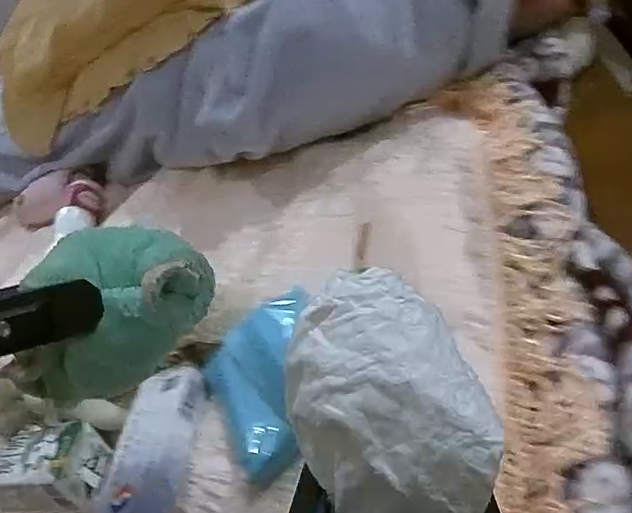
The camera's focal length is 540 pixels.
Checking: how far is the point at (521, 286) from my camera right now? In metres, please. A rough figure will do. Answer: 0.25 m
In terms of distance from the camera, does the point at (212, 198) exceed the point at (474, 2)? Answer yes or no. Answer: yes
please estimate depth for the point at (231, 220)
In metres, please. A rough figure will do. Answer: 0.46 m
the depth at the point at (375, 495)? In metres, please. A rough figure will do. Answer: 0.09 m
